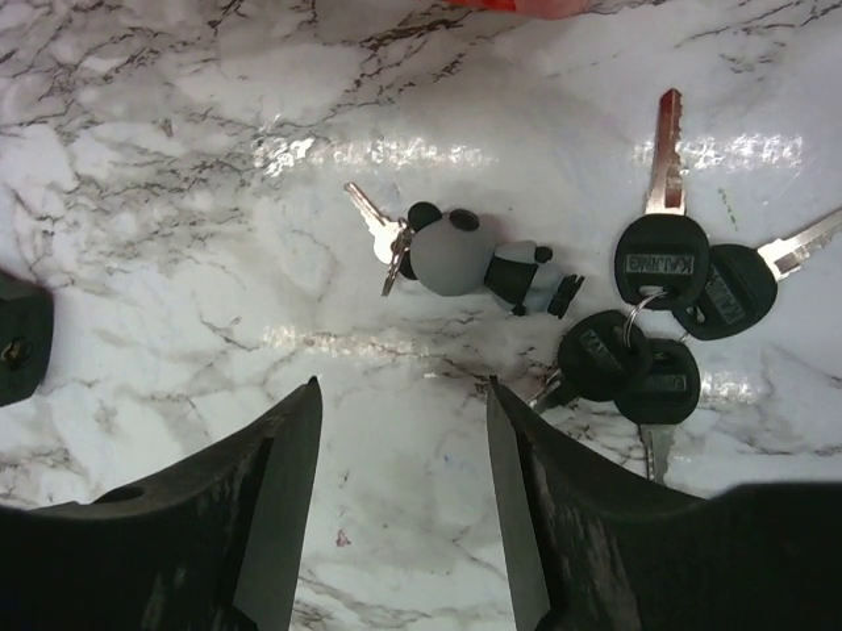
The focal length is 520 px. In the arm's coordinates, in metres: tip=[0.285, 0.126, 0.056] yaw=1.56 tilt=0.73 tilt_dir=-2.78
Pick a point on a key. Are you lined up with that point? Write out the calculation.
Key: at (662, 250)
Where the gripper would land if it went straight down: (443, 350)
Offset right in the picture ≈ 0.070 m
Offset up in the picture ≈ 0.038 m
Picture right, in the arm's axes = (cos(yaw), sin(yaw)) = (cos(1.56), sin(1.56)) = (0.011, 1.000)
Picture up, in the arm's axes = (-sin(yaw), cos(yaw)) = (-1.000, 0.011)
Move = offset right * picture right + offset up * picture up = 0.070 * (0.011, 1.000) + 0.038 * (-1.000, 0.011) = (-0.037, 0.070) m
Target = tip + move = (0.285, 0.126) + (-0.037, 0.070) = (0.248, 0.196) m
Length of the move = sqrt((-0.037)^2 + 0.070^2) = 0.079 m
Lined up (within 0.02 m)? 0.079 >= 0.02, so no
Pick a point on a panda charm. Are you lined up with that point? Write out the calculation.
Panda charm: at (454, 257)
Where the gripper would land if it went straight down: (443, 350)
Offset right in the picture ≈ 0.010 m
Offset up in the picture ≈ 0.036 m
Picture right, in the arm's axes = (cos(yaw), sin(yaw)) = (cos(1.56), sin(1.56)) = (0.011, 1.000)
Picture up, in the arm's axes = (-sin(yaw), cos(yaw)) = (-1.000, 0.011)
Move = offset right * picture right + offset up * picture up = 0.010 * (0.011, 1.000) + 0.036 * (-1.000, 0.011) = (-0.036, 0.010) m
Target = tip + move = (0.285, 0.126) + (-0.036, 0.010) = (0.249, 0.136) m
Length of the move = sqrt((-0.036)^2 + 0.010^2) = 0.037 m
Lined up (within 0.02 m)? 0.037 >= 0.02, so no
